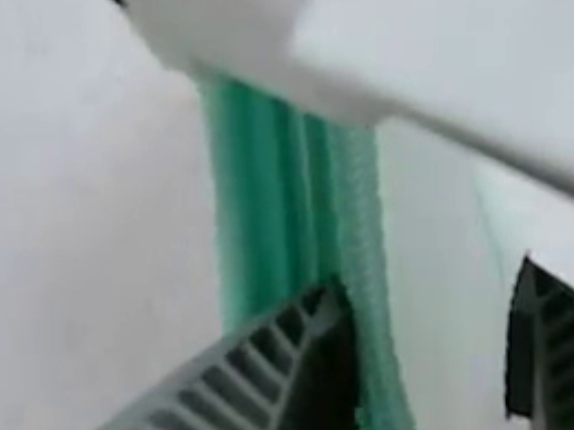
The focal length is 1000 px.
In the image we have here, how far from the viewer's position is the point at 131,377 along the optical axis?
1.096 ft

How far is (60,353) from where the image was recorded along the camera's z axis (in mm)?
343

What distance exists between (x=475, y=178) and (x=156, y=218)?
0.346 feet

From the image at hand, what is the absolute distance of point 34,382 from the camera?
0.347 meters

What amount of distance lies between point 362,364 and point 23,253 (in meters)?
0.231

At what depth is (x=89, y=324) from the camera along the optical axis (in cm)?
33.9

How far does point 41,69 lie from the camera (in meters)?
0.342

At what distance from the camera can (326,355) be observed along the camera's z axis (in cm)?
12.3

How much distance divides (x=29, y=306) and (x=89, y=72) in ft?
0.261

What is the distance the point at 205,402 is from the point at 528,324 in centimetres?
3.9

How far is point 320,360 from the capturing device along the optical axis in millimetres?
121

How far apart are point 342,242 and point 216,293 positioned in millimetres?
188

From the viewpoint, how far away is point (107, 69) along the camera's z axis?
334 millimetres

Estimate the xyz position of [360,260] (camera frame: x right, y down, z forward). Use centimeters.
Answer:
(1.0, 0.6, 13.8)

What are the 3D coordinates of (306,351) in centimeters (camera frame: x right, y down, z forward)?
(0.2, 1.6, 11.7)

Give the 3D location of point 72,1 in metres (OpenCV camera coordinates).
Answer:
(-0.071, -0.071, 0.337)

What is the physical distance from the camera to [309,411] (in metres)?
0.116
